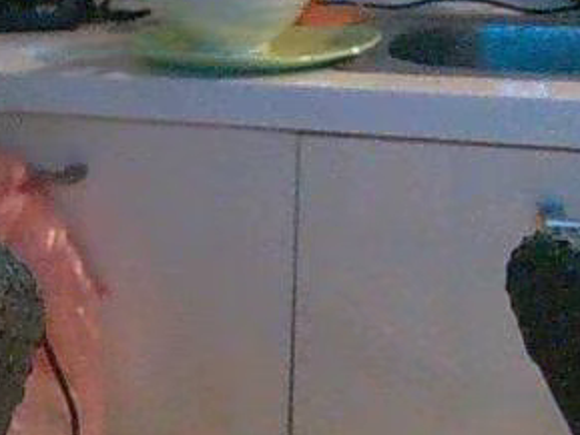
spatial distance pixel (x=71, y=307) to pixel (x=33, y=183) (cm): 11.1
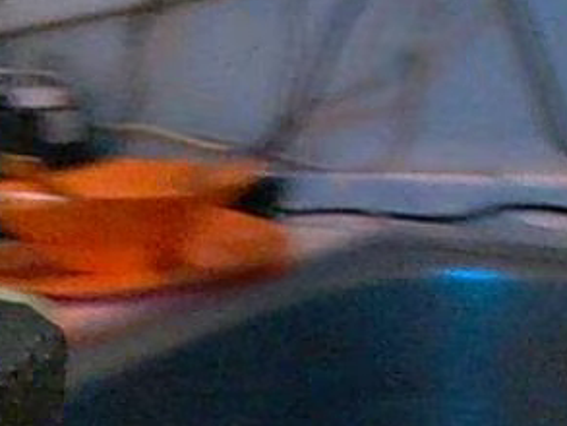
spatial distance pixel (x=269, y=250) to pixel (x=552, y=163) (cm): 20.0
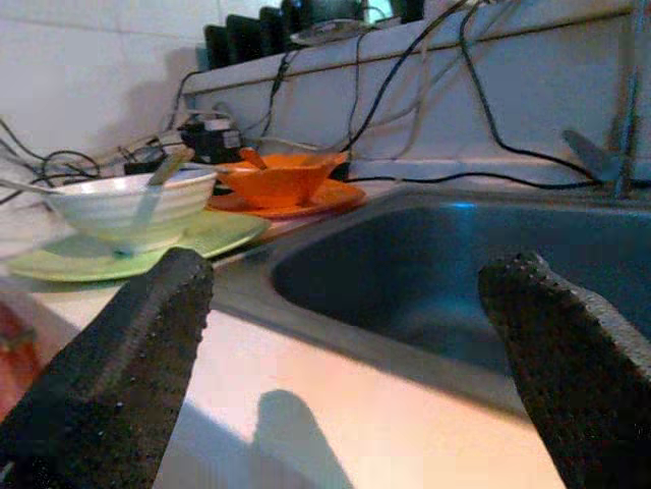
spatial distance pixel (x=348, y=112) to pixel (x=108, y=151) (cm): 53.4
